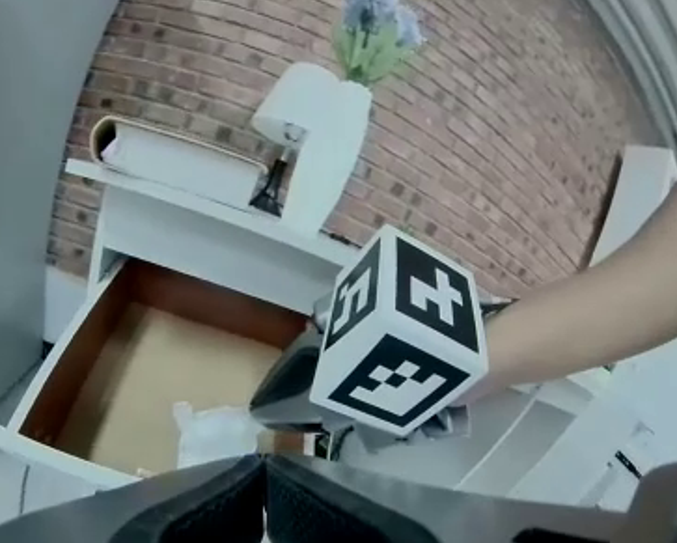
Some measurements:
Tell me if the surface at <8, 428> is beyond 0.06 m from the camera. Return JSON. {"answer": true}
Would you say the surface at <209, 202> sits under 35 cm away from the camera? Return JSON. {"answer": true}
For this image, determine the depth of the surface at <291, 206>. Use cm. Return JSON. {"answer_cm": 38.5}
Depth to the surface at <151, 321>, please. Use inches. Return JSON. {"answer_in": 14.3}
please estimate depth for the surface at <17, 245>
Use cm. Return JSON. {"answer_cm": 42.4}
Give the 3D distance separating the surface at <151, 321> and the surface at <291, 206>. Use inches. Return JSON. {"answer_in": 10.9}
